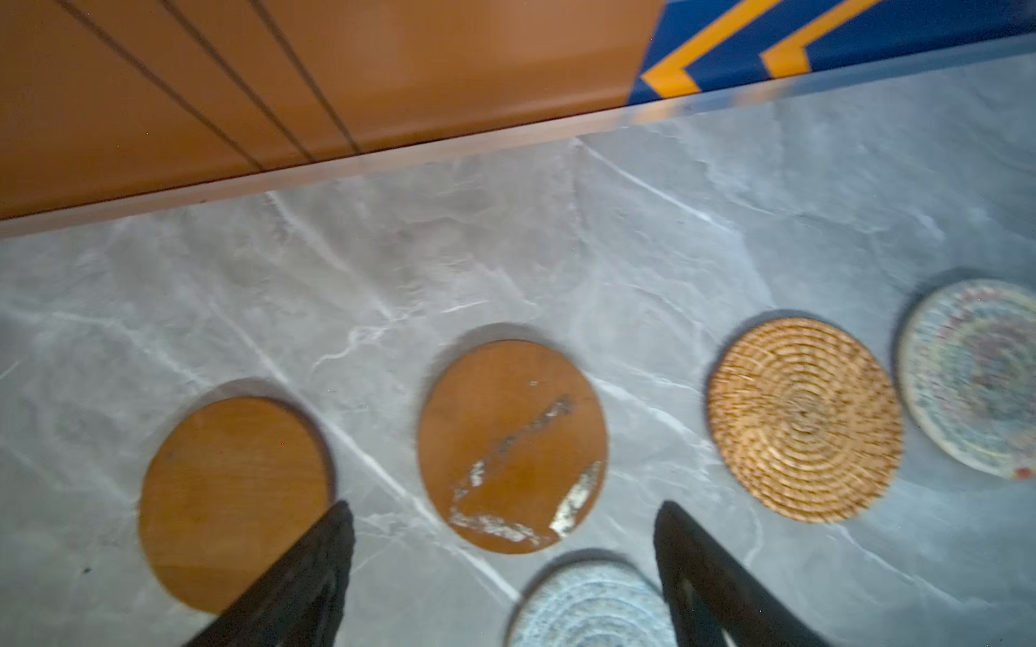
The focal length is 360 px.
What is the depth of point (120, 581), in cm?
21.3
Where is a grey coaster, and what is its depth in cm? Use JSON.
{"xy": [595, 605], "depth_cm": 20.1}
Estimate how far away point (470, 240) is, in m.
0.237
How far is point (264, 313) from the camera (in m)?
0.234
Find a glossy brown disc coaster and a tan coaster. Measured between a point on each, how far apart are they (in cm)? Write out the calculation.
Glossy brown disc coaster: at (512, 434), depth ≈ 20.6 cm
Tan coaster: at (804, 407), depth ≈ 20.9 cm
Difference in the image plane ≈ 16.9 cm
Depth difference = 20.9 − 20.6 = 0.3 cm
Total distance = √(difference in the image plane² + depth difference²) = √(16.9² + 0.3²) = 16.9 cm
